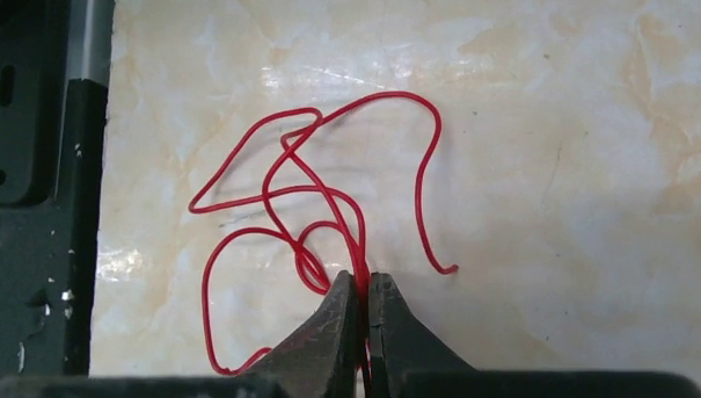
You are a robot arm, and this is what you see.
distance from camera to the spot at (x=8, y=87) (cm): 20.0
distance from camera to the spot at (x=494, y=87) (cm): 16.1
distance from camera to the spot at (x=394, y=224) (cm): 16.4
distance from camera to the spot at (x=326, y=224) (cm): 17.0
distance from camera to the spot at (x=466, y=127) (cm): 16.2
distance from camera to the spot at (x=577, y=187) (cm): 15.1
